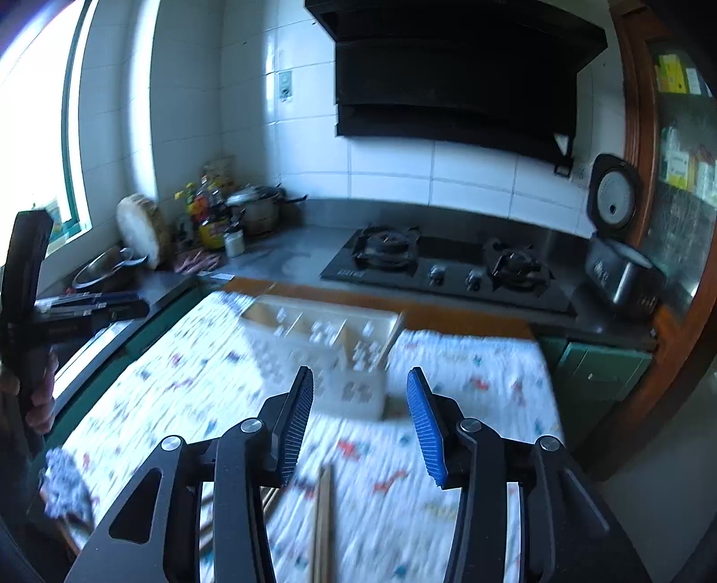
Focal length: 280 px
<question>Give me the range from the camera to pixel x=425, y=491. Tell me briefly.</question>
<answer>Along the camera's viewing axis, pixel x=425, y=491 is 268 mm out.</answer>
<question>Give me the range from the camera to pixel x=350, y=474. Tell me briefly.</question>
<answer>Along the camera's viewing axis, pixel x=350, y=474 is 292 mm out.</answer>
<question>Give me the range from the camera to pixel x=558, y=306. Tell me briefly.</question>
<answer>Along the camera's viewing axis, pixel x=558, y=306 is 629 mm out.</answer>
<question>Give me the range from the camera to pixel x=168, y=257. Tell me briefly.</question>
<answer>Along the camera's viewing axis, pixel x=168, y=257 is 820 mm out.</answer>
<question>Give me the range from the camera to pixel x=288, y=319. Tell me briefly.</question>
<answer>Along the camera's viewing axis, pixel x=288, y=319 is 373 mm out.</answer>
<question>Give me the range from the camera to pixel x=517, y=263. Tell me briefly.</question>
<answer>Along the camera's viewing axis, pixel x=517, y=263 is 744 mm out.</answer>
